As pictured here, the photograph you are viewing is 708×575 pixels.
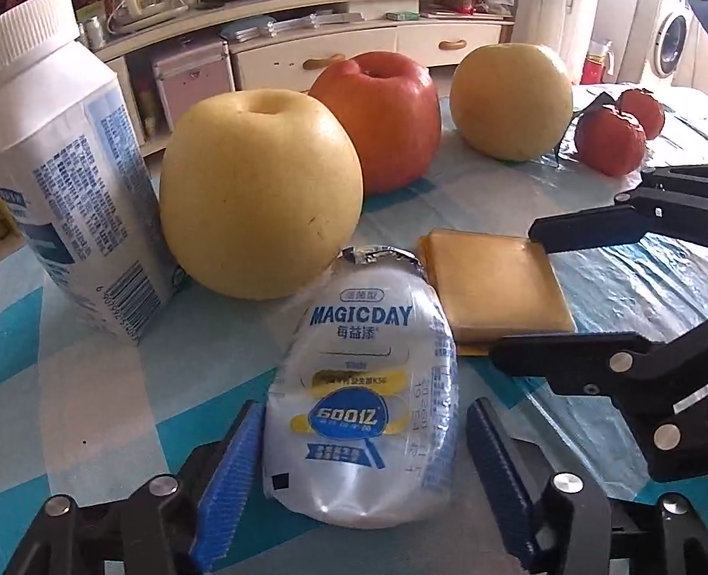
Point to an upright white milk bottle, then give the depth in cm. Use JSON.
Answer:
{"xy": [64, 162], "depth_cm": 8.8}

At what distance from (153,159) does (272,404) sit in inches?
47.14

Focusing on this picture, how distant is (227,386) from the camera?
0.134m

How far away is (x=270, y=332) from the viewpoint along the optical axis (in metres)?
0.149

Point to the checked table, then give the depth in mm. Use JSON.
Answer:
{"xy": [70, 435], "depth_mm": 117}

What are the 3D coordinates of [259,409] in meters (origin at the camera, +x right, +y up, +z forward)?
(-0.029, -0.036, 0.111)

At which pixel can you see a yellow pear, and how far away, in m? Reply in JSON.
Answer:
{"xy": [261, 194], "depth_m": 0.116}

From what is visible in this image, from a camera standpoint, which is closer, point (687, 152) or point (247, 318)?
point (247, 318)

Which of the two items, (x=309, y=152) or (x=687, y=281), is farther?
(x=687, y=281)

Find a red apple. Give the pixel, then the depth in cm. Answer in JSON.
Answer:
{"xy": [378, 118], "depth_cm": 16.4}

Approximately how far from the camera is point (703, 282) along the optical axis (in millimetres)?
161

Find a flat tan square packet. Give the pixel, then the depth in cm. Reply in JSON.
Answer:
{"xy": [496, 289], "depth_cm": 14.6}

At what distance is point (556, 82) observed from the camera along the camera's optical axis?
0.617 ft

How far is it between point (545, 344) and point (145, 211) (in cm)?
14.5

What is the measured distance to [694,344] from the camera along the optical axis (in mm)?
73

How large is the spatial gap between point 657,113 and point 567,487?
0.355 meters

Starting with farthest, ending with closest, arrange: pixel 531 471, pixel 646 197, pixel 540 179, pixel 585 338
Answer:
pixel 540 179, pixel 646 197, pixel 585 338, pixel 531 471

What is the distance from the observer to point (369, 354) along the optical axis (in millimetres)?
116

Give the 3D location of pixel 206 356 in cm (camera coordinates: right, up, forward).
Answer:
(-5.7, -2.6, 14.2)

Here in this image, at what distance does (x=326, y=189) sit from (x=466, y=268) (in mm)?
65

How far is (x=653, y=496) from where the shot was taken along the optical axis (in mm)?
95

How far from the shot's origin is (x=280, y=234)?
123mm

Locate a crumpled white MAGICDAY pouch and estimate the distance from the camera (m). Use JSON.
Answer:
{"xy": [366, 391], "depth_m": 0.109}
